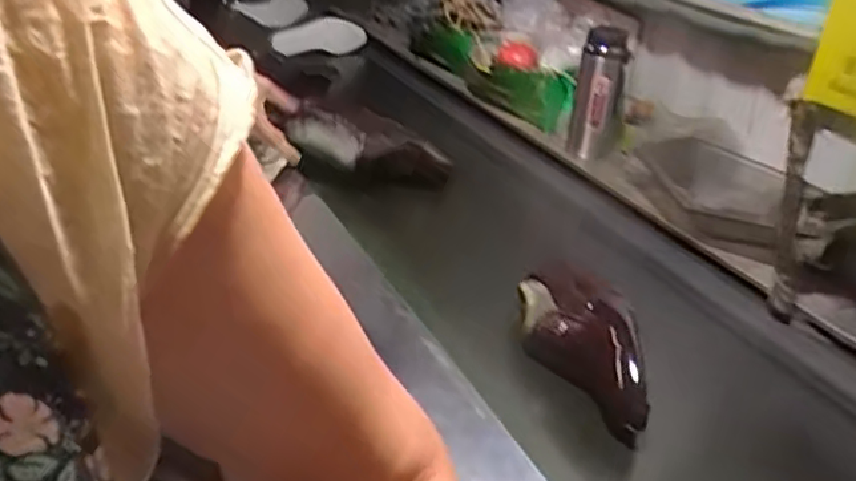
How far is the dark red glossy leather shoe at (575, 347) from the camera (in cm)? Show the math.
Edge pixels: (518, 284), (649, 409)
Physical size across the view: about 20.1 cm
Apparent size = sqrt((649 - 518)^2 + (409 - 284)^2) = 181 px
Focal length: about 750 px
Distance = focal length * physical size / apparent size = 750 * 20.1 / 181 = 83.3 cm
